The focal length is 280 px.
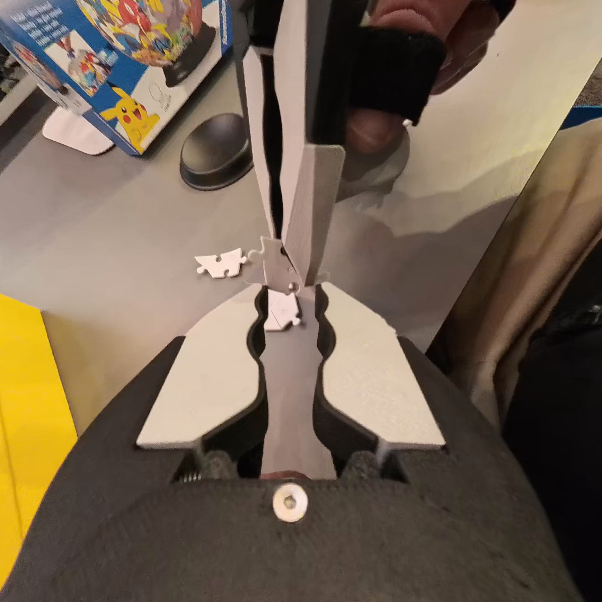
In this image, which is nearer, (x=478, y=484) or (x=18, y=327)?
(x=478, y=484)

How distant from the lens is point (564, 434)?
0.365ft

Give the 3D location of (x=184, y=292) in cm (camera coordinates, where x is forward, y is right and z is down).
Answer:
(22.9, -9.8, -0.6)

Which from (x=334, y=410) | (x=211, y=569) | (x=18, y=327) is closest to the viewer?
(x=211, y=569)

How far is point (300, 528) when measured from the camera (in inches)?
1.76

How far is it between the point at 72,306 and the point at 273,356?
0.211 m

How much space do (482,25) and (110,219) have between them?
32.1cm

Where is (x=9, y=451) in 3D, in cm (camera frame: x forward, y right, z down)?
(15.5, -17.2, 8.9)

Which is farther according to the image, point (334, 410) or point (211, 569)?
point (334, 410)

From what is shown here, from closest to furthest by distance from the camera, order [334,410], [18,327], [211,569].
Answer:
[211,569], [334,410], [18,327]

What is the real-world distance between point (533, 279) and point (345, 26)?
0.184m

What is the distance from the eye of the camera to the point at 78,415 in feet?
0.691

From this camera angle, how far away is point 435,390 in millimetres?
75

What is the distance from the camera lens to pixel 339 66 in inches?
3.24

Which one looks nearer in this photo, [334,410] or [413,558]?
[413,558]

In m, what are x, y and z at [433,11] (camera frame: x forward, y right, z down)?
(0.089, 0.040, -0.087)

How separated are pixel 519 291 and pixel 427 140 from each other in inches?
5.15

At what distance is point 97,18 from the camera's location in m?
0.239

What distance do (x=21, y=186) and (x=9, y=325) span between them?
0.250 meters

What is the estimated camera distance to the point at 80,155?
34.6 centimetres

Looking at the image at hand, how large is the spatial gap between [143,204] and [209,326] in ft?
0.821

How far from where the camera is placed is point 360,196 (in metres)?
0.220

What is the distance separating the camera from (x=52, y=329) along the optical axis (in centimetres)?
25.1
